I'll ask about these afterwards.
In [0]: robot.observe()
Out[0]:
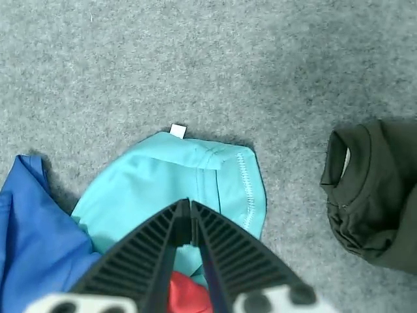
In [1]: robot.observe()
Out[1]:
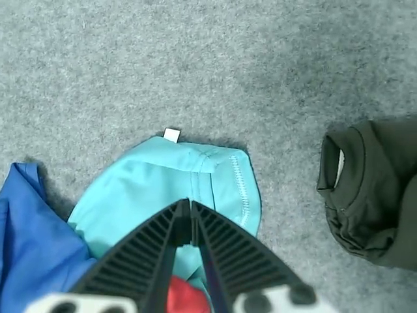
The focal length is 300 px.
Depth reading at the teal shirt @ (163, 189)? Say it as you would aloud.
Ten inches
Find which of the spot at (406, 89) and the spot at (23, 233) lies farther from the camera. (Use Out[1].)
The spot at (23, 233)
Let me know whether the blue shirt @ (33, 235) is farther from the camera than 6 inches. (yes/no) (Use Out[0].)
Yes
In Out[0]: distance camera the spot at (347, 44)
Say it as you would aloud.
Nine inches
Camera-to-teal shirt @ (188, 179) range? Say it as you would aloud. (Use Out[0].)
Ten inches
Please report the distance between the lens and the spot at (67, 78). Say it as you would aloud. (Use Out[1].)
Ten inches
